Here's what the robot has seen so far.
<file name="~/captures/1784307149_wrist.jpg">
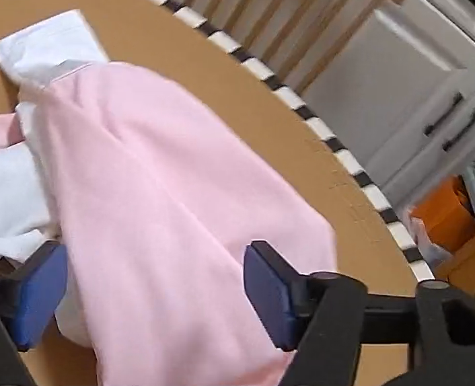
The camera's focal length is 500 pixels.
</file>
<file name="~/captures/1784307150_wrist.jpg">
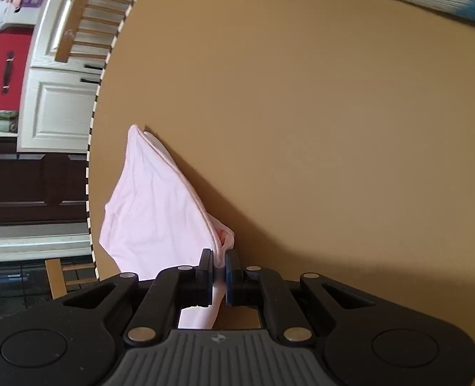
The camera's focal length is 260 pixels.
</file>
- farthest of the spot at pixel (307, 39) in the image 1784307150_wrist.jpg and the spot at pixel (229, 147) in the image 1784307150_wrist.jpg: The spot at pixel (229, 147) in the image 1784307150_wrist.jpg.
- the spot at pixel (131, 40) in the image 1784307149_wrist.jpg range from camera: 47.7 cm.
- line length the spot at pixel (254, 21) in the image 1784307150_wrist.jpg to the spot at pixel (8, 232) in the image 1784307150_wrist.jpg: 248.5 cm.
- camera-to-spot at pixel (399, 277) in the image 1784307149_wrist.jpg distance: 49.2 cm.
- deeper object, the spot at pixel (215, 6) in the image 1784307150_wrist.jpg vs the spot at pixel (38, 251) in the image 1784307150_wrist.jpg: The spot at pixel (38, 251) in the image 1784307150_wrist.jpg.
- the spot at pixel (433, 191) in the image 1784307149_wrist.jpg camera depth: 116.4 cm.
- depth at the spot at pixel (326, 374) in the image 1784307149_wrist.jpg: 6.8 cm.
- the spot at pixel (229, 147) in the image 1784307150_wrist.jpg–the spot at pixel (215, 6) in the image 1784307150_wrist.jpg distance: 15.6 cm.
